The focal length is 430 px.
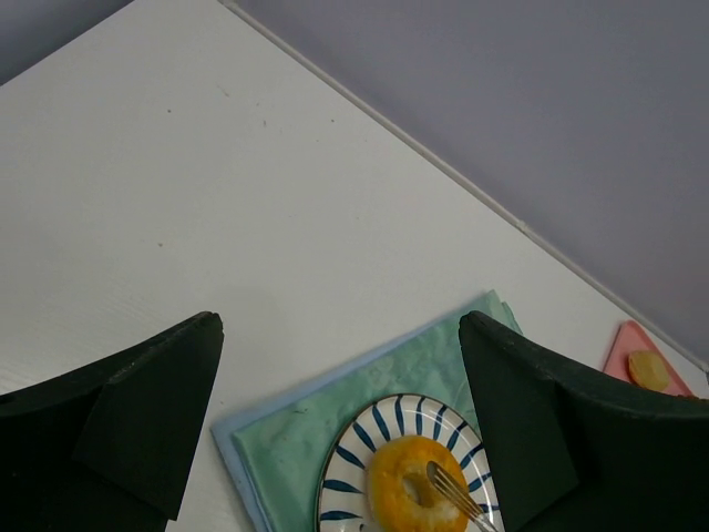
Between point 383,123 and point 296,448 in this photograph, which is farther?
point 383,123

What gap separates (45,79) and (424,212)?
1.391 ft

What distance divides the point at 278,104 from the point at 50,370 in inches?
14.61

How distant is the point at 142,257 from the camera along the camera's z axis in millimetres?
351

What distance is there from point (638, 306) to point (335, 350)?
648mm

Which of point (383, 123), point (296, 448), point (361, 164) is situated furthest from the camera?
point (383, 123)

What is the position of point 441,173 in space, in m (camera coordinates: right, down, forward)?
(0.124, -0.146, 0.640)

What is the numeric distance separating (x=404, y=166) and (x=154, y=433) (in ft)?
1.775

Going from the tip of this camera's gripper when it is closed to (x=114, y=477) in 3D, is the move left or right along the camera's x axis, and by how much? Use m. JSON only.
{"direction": "left", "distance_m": 0.042}

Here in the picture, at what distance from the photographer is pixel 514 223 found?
0.692 meters

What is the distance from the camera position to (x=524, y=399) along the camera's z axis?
9.6cm

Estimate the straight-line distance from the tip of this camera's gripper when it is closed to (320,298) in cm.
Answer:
27.8

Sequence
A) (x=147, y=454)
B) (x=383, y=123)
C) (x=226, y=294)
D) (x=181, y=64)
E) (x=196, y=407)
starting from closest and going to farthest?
(x=147, y=454)
(x=196, y=407)
(x=226, y=294)
(x=181, y=64)
(x=383, y=123)

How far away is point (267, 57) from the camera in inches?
21.51

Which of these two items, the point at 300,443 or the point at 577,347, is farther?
the point at 577,347

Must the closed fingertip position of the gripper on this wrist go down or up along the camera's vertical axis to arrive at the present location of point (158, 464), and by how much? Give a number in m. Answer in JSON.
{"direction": "down", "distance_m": 0.030}

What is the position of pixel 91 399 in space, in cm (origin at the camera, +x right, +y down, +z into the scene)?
(-4.8, 2.3, 7.7)

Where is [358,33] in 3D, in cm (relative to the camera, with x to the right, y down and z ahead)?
(0.1, -31.0, 56.1)

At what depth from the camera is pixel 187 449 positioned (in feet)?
0.395

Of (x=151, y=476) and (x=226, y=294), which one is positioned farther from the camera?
(x=226, y=294)

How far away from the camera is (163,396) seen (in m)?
0.105

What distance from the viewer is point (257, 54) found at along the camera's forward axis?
0.538m

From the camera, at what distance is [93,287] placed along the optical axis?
0.321 meters

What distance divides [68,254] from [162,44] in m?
0.272

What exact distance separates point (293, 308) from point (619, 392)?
34.5 centimetres

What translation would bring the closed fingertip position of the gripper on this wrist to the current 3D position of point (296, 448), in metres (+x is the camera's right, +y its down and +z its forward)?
(-0.042, 0.121, 0.188)

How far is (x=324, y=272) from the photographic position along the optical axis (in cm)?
44.3
